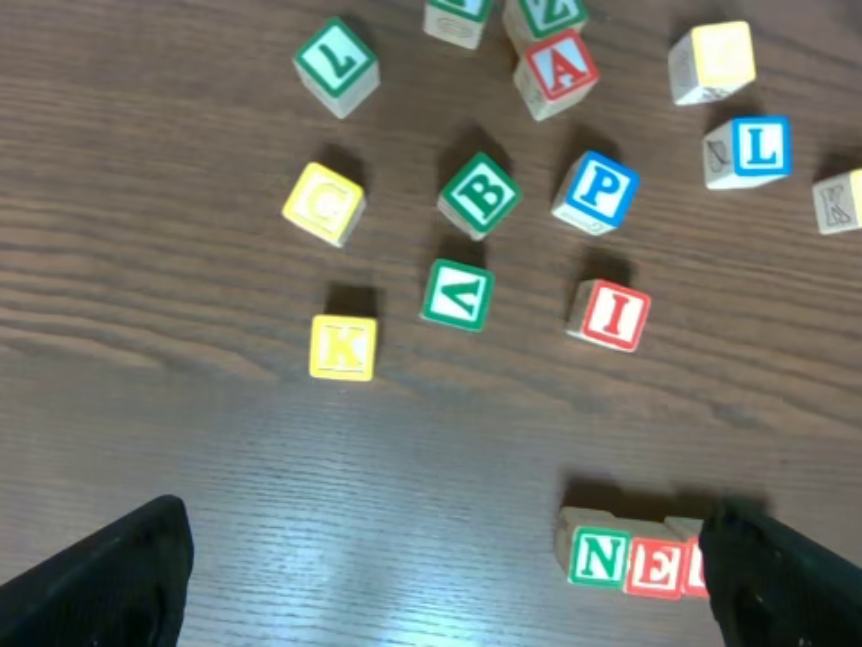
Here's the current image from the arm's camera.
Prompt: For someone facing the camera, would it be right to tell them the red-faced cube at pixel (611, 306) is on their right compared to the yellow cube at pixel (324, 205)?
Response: no

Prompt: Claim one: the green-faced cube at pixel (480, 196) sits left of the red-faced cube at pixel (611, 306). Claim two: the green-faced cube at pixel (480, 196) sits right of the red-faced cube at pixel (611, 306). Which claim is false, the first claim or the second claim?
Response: the second claim

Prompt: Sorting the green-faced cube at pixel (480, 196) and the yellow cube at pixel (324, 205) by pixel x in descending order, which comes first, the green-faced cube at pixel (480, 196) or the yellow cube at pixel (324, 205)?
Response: the green-faced cube

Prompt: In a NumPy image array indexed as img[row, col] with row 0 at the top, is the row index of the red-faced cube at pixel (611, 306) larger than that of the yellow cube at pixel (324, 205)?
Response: yes

